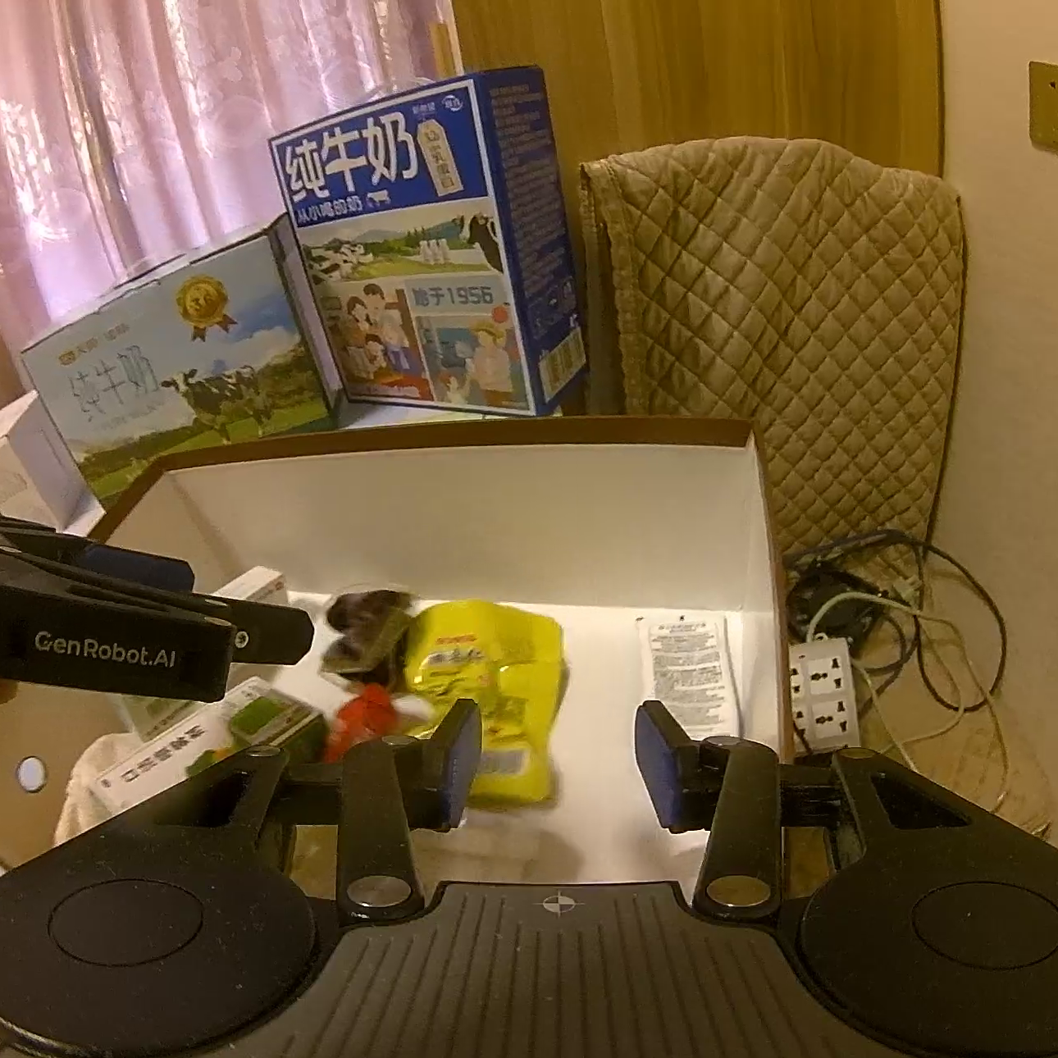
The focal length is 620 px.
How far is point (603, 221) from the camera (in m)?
0.473
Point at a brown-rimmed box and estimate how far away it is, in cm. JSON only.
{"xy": [589, 523], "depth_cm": 29.7}
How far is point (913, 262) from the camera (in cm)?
50.6
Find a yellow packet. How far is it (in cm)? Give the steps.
Pixel: (498, 657)
Edge pixels: (415, 693), (557, 708)
Size in the image = √((557 − 415)² + (708 − 693)²) = 143 px
True size ≈ 7.0 cm
Distance from the camera = focal length × true size / size in the image = 620 × 7.0 / 143 = 30.3 cm
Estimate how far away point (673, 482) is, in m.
0.270
